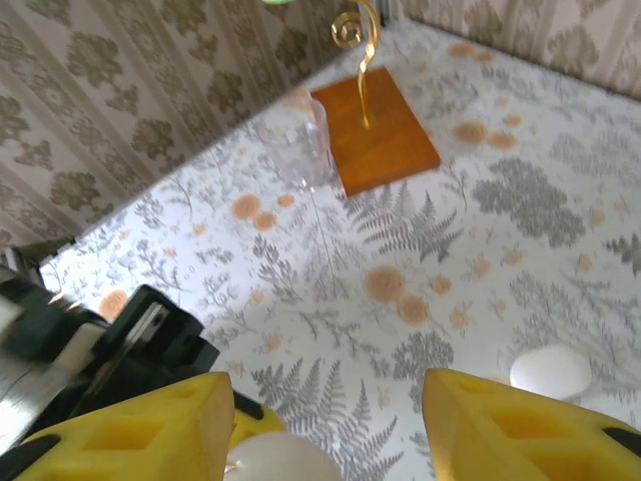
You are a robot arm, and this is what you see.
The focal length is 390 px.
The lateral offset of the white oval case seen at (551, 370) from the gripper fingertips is 18.2 centimeters to the right.
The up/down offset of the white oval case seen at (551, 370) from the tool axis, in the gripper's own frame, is 15.3 centimeters down.
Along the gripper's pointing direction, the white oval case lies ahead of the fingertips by 16.6 centimeters.
